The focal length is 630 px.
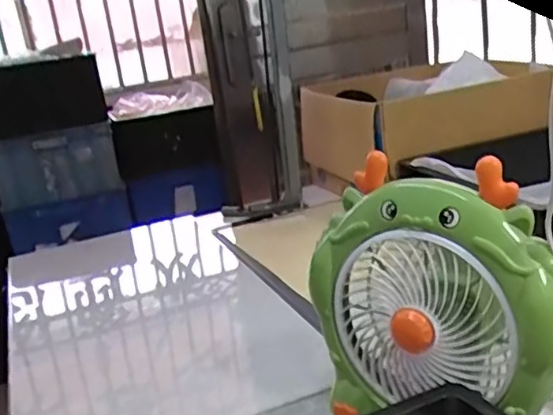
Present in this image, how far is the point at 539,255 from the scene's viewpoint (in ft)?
1.589

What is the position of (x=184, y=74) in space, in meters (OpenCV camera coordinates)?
(-0.366, -0.527, 2.514)

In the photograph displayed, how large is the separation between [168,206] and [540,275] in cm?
213.5

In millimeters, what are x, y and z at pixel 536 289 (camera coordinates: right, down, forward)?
(198, 62, 475)

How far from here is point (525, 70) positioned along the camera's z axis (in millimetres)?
1319

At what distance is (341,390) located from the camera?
62.1 cm

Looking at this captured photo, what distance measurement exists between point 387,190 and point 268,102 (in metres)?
0.693

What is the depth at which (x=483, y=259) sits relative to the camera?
49.5 centimetres

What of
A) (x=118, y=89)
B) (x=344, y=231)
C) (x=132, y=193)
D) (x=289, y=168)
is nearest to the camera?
(x=344, y=231)

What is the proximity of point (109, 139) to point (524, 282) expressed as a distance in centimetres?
187.6

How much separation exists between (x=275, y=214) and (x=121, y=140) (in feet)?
3.112

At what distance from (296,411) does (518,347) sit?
28.0 cm

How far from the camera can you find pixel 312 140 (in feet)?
4.461

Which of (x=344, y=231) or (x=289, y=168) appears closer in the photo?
(x=344, y=231)

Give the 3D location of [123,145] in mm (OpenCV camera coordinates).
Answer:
(-513, -208, 2131)

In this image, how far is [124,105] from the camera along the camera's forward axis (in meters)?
2.107

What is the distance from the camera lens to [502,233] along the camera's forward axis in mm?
494

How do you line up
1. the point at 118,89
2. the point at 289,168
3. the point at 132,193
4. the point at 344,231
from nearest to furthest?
1. the point at 344,231
2. the point at 289,168
3. the point at 118,89
4. the point at 132,193

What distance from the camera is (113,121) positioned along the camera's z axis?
207.3 centimetres

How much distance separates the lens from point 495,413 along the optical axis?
50.2 centimetres

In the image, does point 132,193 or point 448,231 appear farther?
point 132,193

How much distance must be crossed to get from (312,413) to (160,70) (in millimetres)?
1896
